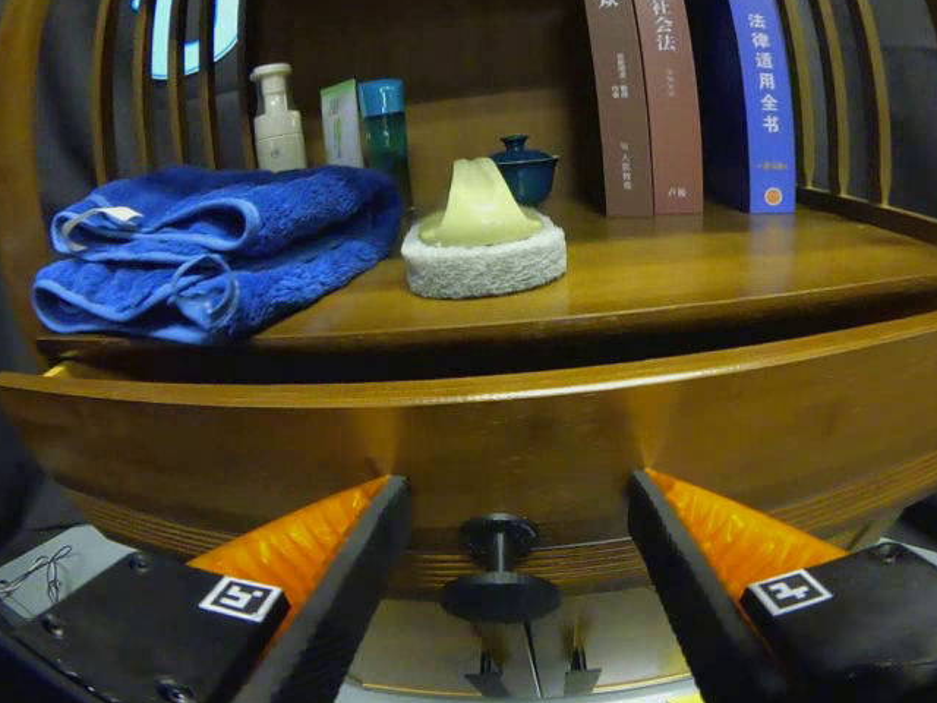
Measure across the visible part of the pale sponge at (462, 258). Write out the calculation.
Actual span ~ 6.7 cm
Edges: (405, 265), (565, 246)
Apparent span = sqrt((565 - 405)**2 + (265 - 246)**2) = 161 px
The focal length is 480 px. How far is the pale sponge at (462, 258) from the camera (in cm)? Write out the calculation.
Depth = focal length * actual span / apparent span = 480 * 6.7 / 161 = 20.0 cm
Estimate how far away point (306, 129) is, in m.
0.47
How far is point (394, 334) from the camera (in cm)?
16.7
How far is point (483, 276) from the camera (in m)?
0.19
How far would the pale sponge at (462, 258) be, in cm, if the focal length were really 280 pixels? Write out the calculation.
Depth = focal length * actual span / apparent span = 280 * 6.7 / 161 = 11.7 cm
